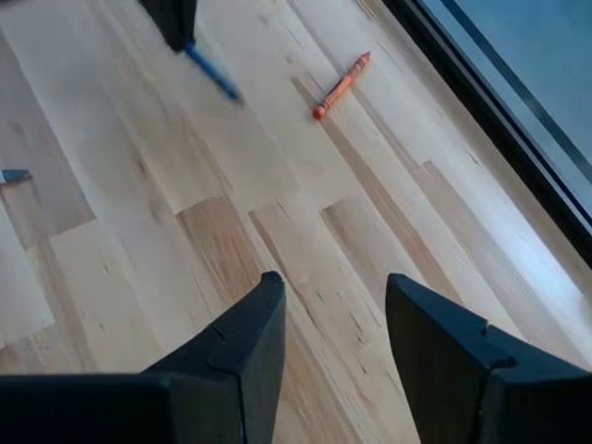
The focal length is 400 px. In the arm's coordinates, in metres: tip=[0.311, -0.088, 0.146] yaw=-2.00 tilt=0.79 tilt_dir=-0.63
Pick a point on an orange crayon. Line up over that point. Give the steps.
Orange crayon: pixel (343, 85)
Spot straight below the gripper: (270, 350)
Gap right in the picture ≈ 0.053 m
Gap up in the picture ≈ 0.212 m
Picture right, in the arm's axes = (cos(yaw), sin(yaw)) = (cos(-2.00), sin(-2.00)) = (-0.416, -0.909)
Picture up, in the arm's axes = (-sin(yaw), cos(yaw)) = (0.909, -0.416)
Move = gap right × picture right + gap up × picture up = 0.053 × (-0.416, -0.909) + 0.212 × (0.909, -0.416) = (0.171, -0.136) m
Target = tip + move = (0.311, -0.088) + (0.171, -0.136) = (0.482, -0.224) m
Distance to move = √(0.171² + (-0.136)²) = 0.218 m
Lined up to begin with (within 0.02 m)? 0.218 ≥ 0.02, so no
